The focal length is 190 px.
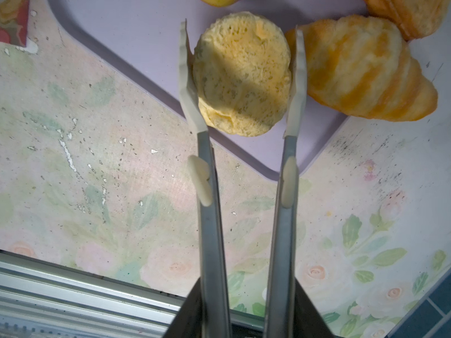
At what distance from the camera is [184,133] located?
209 mm

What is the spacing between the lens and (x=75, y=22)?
0.179m

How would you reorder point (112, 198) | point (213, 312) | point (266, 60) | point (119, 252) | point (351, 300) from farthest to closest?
point (351, 300) > point (119, 252) > point (112, 198) > point (266, 60) > point (213, 312)

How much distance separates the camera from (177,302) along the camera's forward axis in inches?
11.28

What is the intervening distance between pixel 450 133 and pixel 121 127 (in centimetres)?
37.5

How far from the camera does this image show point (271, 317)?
6.5 centimetres

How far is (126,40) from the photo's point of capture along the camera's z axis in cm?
18.2

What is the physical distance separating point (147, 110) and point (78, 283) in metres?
0.245

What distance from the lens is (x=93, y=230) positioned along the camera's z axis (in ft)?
0.814

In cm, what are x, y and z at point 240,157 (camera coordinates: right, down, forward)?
(1.8, -1.1, 20.3)

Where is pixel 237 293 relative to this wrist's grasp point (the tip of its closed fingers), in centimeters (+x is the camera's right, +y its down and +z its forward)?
(1.1, 12.1, 18.7)

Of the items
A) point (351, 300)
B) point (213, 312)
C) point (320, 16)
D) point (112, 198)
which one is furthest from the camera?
point (351, 300)

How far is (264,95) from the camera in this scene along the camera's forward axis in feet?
0.426

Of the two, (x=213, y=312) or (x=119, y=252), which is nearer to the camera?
(x=213, y=312)

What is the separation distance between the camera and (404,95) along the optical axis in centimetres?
14.1

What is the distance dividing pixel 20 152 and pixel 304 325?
0.291m

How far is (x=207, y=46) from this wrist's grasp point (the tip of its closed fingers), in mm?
132

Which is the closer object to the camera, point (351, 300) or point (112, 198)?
point (112, 198)

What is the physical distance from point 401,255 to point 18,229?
1.684 ft

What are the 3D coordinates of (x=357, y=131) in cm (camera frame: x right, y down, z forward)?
(15.2, -4.0, 20.5)

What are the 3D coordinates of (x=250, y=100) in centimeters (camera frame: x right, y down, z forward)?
(1.9, -4.3, 13.2)

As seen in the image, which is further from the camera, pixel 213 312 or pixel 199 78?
pixel 199 78

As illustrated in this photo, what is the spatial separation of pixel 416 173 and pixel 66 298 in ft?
1.630

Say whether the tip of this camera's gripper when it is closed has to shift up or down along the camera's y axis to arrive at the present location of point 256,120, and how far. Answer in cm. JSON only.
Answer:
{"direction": "up", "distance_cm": 8.7}

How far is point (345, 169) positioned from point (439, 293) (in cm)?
36.3

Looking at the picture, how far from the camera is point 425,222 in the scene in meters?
0.242

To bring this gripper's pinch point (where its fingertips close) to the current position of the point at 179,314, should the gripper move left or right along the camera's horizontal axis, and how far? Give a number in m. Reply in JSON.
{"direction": "left", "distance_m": 0.025}
